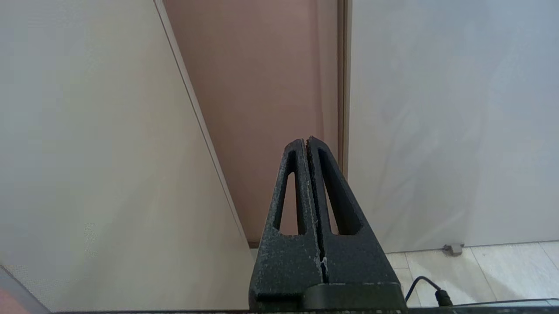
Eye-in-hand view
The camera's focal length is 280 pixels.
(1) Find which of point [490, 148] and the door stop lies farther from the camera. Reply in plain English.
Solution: The door stop, by depth.
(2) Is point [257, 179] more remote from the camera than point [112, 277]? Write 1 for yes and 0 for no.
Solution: 1
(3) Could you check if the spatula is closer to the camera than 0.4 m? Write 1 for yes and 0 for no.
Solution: This image doesn't seem to have a spatula in it.
